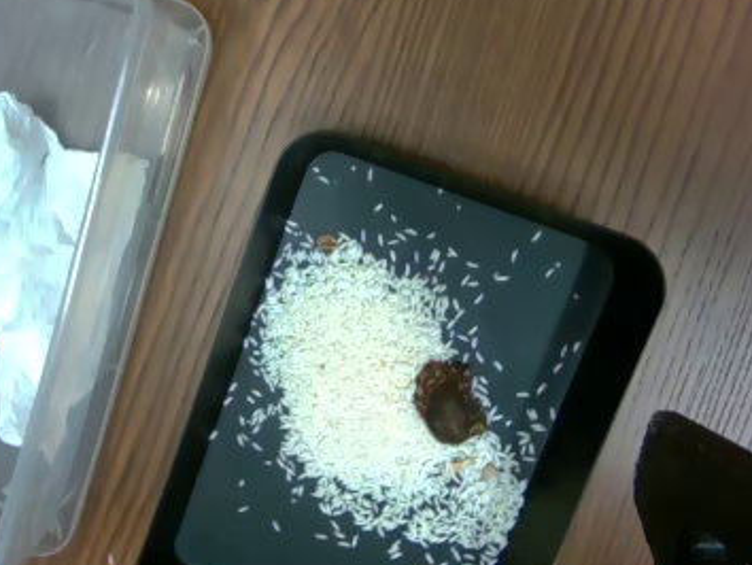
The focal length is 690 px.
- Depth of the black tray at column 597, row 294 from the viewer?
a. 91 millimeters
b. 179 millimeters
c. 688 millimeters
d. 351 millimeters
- d
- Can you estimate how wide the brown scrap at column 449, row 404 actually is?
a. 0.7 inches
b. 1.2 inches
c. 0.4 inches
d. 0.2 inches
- b
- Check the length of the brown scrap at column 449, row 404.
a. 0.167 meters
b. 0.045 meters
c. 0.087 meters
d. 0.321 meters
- b
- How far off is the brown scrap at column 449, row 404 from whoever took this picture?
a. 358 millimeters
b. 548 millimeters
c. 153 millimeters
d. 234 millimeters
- a
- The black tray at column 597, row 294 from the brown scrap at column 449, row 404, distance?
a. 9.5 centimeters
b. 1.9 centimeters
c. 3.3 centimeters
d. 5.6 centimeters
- a
